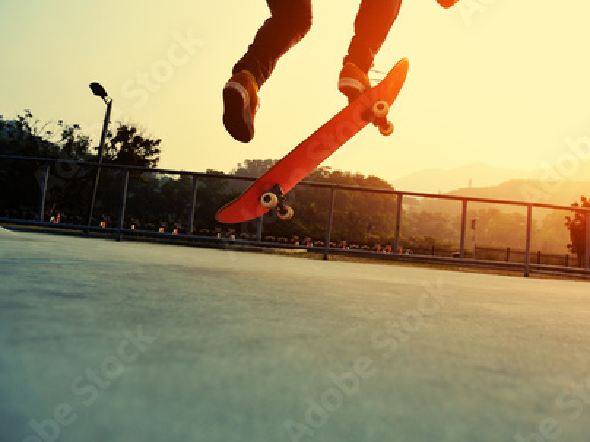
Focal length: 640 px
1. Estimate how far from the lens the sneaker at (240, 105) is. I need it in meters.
About 1.88 meters.
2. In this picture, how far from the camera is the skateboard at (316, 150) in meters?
About 2.18 meters.
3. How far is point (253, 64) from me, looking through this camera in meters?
About 1.94 meters.
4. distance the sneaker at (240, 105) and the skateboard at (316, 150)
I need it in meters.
About 0.39 meters.
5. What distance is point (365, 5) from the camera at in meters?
About 1.95 meters.
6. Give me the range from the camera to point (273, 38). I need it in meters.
About 1.94 meters.
